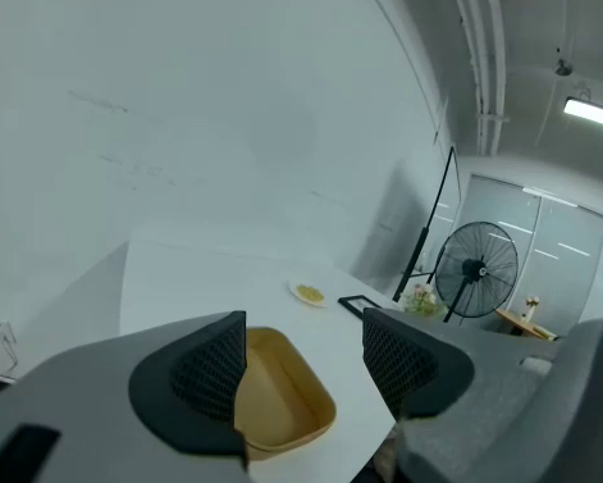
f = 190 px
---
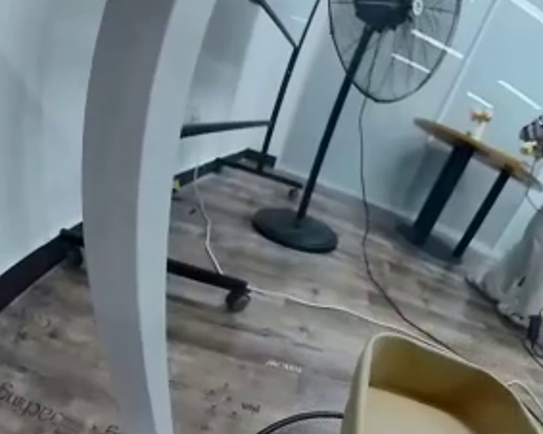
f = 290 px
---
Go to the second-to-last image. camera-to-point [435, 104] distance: 52 inches
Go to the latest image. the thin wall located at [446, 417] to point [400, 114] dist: 102 inches
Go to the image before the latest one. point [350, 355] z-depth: 15 inches
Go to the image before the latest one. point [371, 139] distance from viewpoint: 35 inches
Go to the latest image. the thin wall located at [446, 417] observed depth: 5 inches
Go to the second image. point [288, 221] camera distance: 56 inches
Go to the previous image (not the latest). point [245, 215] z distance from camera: 25 inches
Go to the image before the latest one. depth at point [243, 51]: 15 inches
